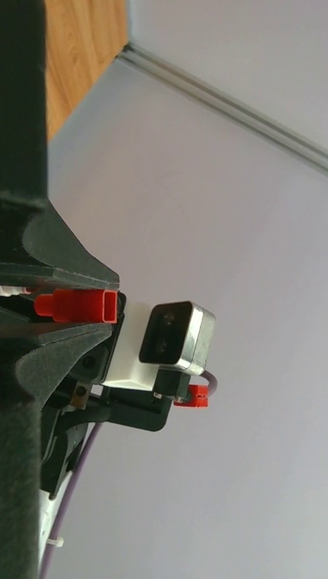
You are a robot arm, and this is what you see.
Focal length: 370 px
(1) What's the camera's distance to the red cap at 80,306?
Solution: 13.0 centimetres.
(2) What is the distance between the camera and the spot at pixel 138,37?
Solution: 77.3 centimetres.
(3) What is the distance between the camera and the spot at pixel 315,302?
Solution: 71.1 centimetres.
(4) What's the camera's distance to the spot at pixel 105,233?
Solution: 73.1 centimetres.
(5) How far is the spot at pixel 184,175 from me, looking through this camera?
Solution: 76.4 centimetres.
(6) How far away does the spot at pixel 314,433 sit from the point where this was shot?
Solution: 65.7 centimetres.
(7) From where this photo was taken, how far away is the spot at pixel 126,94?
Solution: 80.1 centimetres.
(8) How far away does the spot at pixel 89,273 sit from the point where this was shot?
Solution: 11.3 centimetres.
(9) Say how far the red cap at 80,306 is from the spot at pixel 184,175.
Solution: 68.0 centimetres.
